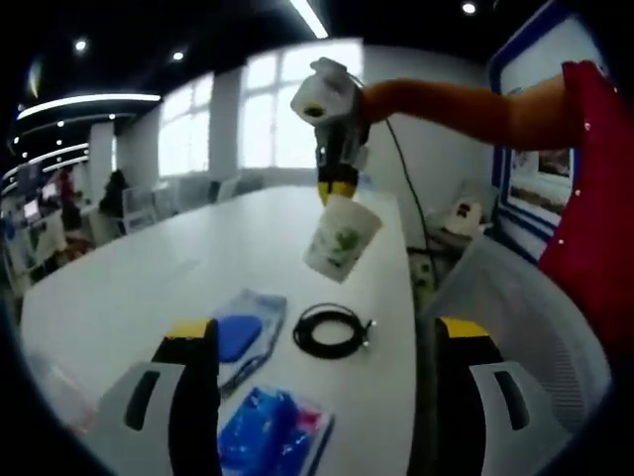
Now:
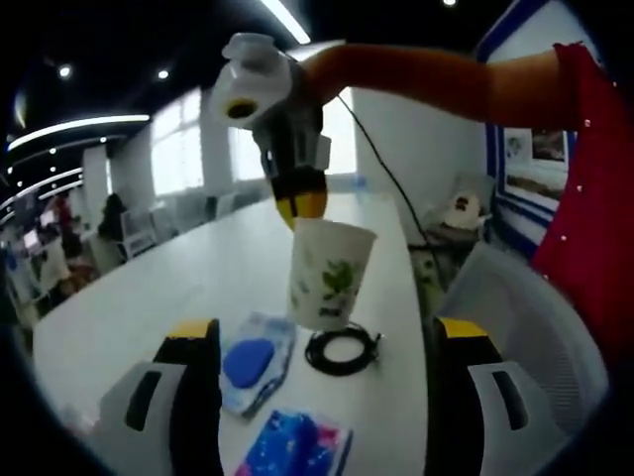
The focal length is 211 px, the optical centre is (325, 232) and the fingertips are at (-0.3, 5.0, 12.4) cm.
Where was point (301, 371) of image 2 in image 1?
[287, 351]
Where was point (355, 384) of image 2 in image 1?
[341, 368]
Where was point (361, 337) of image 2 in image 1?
[351, 323]
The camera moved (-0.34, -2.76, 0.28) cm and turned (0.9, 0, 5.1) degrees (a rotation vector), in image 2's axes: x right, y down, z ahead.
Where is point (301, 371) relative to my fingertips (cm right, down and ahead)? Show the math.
In image 1: (287, 351)
Lens distortion: too large to triangulate
Depth by eye ≈ 27.9 cm
Right of the camera ≈ -3.8 cm
Down from the camera ≈ 21.8 cm
Offset = (right, down, depth) − fingertips = (-3.8, 21.8, 27.9) − (-0.3, 5.0, 12.4) = (-3.5, 16.8, 15.5) cm
Between the fingers? no
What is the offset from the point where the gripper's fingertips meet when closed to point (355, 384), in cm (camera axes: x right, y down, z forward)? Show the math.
In image 1: (341, 368)
Lens distortion: too large to triangulate
Depth by eye ≈ 24.9 cm
Right of the camera ≈ 4.4 cm
Down from the camera ≈ 22.2 cm
Offset = (right, down, depth) − fingertips = (4.4, 22.2, 24.9) − (-0.3, 5.0, 12.4) = (4.7, 17.2, 12.5) cm
Between the fingers? no
